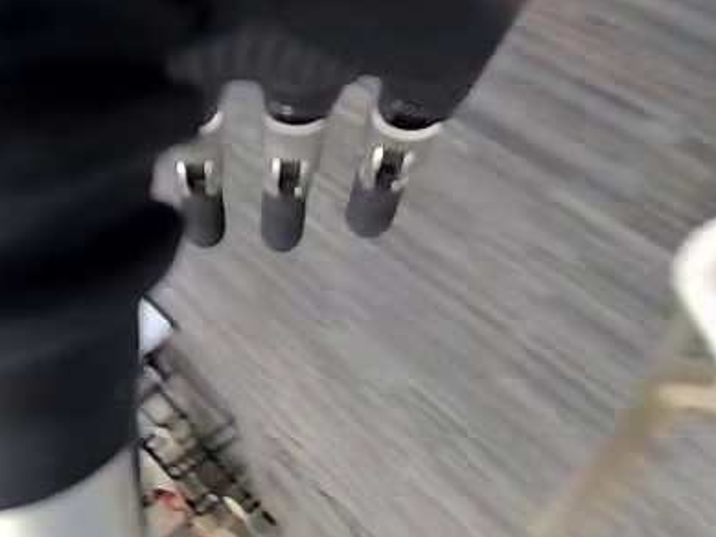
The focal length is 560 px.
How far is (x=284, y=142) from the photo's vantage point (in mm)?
150

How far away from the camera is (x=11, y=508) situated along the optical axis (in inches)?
2.78

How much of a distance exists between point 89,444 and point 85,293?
0.119ft

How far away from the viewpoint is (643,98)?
2.697ft

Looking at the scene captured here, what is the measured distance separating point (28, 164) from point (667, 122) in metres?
0.907

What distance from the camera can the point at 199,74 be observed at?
0.185ft

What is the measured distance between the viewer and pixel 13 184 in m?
0.042

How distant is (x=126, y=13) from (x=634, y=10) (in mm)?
844

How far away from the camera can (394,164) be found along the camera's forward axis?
0.158 metres

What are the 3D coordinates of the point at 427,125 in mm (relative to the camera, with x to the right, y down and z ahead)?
(17, -36, 149)

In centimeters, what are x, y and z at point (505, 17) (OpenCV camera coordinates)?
(2.0, -3.5, 8.5)

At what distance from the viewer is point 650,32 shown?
76.3 centimetres

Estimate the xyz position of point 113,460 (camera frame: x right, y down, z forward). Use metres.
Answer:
(-0.040, 0.031, 0.084)

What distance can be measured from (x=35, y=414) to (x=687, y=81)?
34.27 inches

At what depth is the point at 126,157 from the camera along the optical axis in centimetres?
4.8

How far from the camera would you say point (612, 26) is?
78.9 centimetres

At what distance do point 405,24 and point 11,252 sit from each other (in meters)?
0.050

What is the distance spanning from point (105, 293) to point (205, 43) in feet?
0.086
